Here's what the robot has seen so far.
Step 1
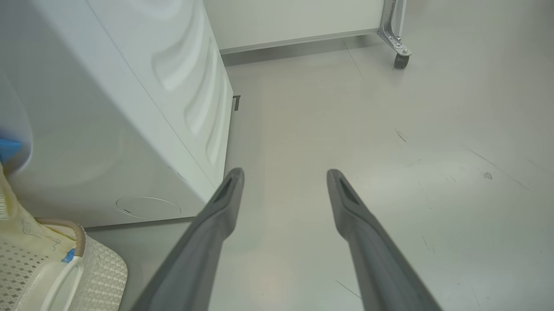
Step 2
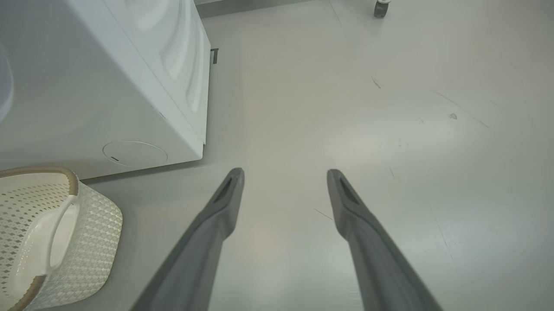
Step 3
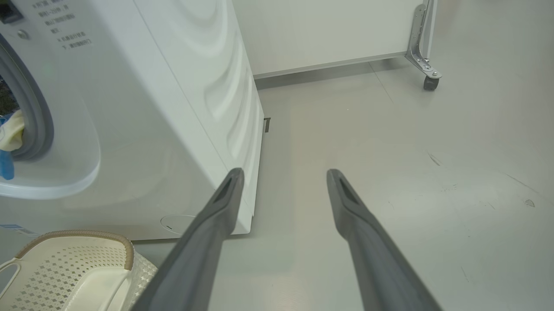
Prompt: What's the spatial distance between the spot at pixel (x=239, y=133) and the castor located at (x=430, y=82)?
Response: 69.2 centimetres.

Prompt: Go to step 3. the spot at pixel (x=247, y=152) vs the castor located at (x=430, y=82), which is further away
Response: The castor located at (x=430, y=82).

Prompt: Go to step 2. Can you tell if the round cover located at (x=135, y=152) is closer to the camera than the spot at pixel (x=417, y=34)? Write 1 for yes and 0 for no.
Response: 1

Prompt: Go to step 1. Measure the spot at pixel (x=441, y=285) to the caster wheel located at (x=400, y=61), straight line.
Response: 68.2 centimetres.

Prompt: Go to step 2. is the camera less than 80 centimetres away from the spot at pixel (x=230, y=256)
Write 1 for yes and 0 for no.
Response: 1

